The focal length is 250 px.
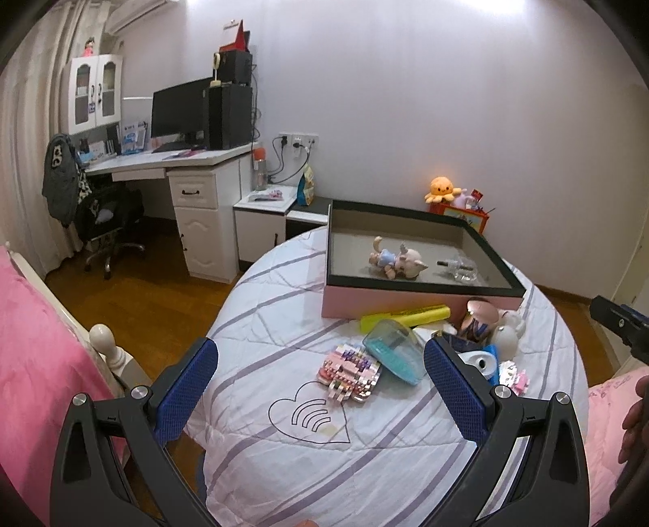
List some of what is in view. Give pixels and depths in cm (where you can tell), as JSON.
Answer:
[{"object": "office chair", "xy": [106, 219], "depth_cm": 116.8}, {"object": "yellow highlighter", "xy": [406, 316], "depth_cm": 25.5}, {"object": "teal clear case", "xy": [394, 357]}, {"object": "pink block toy", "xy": [351, 371], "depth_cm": 19.6}, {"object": "clear bottle", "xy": [460, 270]}, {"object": "monitor", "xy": [179, 110], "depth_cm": 118.2}]

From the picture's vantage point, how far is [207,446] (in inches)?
6.43

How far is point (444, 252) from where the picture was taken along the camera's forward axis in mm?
426

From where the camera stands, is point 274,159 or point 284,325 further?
point 274,159

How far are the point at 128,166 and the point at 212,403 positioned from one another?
4.876 ft

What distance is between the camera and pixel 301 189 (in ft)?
4.364

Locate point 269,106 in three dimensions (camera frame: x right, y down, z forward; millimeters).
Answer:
(-294, -968, 1268)

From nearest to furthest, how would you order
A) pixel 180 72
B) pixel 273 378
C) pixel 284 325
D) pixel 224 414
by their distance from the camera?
1. pixel 224 414
2. pixel 273 378
3. pixel 284 325
4. pixel 180 72

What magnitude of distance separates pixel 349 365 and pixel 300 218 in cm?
110.1

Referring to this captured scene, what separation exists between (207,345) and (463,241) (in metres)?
0.487

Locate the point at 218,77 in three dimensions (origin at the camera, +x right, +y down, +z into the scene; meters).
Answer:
(-0.518, -0.987, 0.948)

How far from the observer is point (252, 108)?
1279 millimetres

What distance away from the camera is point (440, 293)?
0.257 m

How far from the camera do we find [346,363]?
202 millimetres

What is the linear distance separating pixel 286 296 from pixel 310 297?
0.098 feet

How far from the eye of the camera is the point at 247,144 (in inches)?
51.57

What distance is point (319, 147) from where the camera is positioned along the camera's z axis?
1.369 meters

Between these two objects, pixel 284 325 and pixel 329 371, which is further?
pixel 284 325
